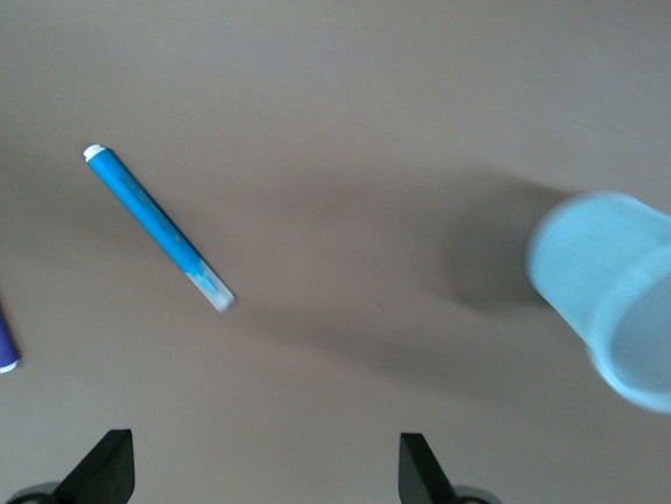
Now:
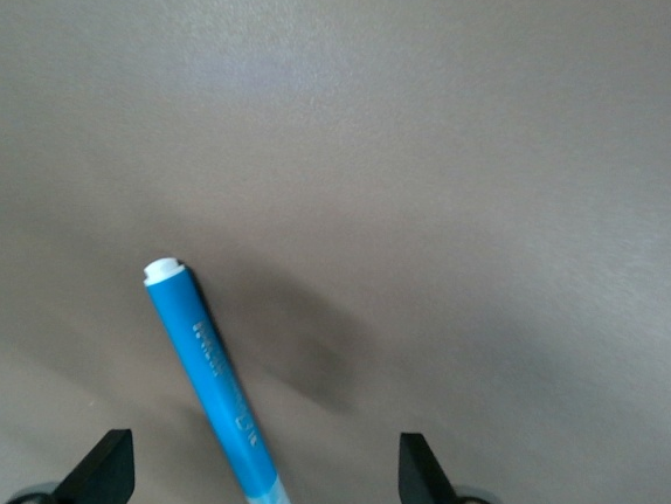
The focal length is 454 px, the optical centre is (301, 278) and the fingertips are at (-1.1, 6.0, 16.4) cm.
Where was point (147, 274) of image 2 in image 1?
[85, 155]
